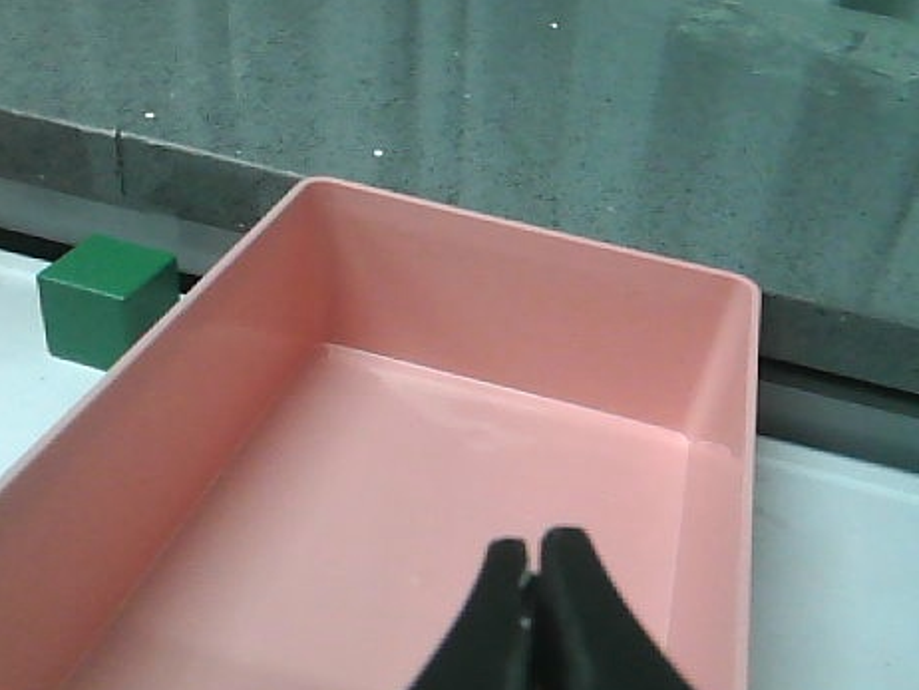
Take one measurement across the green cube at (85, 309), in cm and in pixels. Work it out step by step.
Actual size ≈ 7.2 cm
Opposite edges: (48, 347), (146, 249)
Apparent size = √((146 − 48)² + (347 − 249)²) = 139 px
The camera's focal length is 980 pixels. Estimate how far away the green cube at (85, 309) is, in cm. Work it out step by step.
Distance = focal length × actual size / apparent size = 980 × 7.2 / 139 = 50.8 cm
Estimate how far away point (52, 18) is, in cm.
64.1
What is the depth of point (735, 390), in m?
0.456
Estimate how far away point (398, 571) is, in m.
0.429
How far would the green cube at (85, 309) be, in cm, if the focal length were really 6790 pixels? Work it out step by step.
Distance = focal length × actual size / apparent size = 6790 × 7.2 / 139 = 351.7 cm
